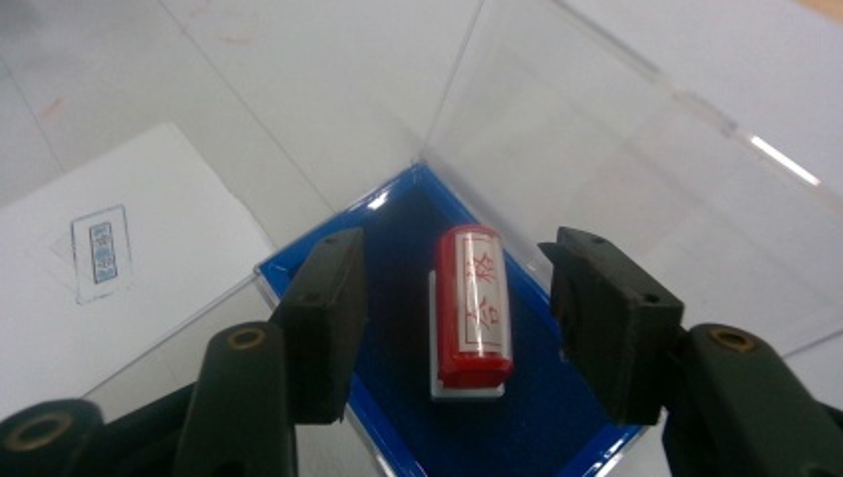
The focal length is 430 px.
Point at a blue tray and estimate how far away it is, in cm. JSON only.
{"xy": [543, 432], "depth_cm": 14.5}
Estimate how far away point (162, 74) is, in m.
0.241
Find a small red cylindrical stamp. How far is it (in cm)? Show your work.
Location: (472, 297)
Opposite edges: (469, 225), (475, 386)
Span in pixels = √((475 - 469)² + (386 - 225)²) = 161 px
Real span ≈ 5.1 cm
Distance from the camera = focal length × real span / span in pixels = 430 × 5.1 / 161 = 13.6 cm
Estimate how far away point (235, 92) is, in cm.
23.4
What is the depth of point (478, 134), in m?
0.220
